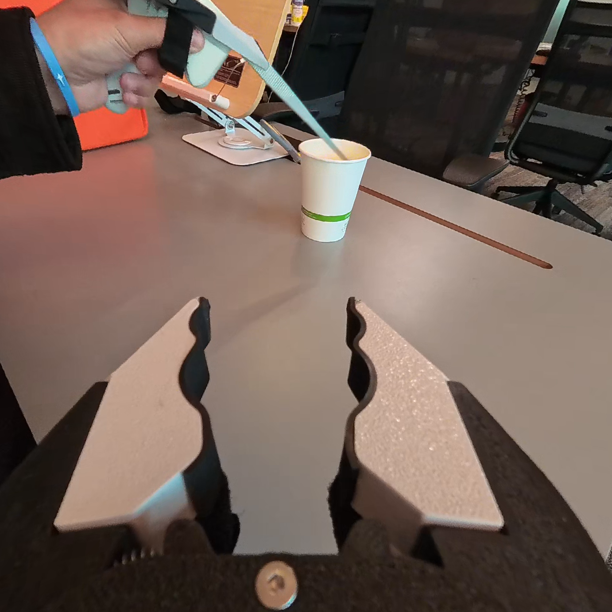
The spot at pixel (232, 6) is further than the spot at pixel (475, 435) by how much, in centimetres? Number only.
54.1
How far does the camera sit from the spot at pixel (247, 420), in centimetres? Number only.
26.9
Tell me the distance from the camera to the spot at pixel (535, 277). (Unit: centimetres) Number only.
48.6
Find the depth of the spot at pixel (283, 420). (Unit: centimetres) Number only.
27.3
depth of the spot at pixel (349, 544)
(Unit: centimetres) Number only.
5.5
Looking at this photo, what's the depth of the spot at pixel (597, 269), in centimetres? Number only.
51.7
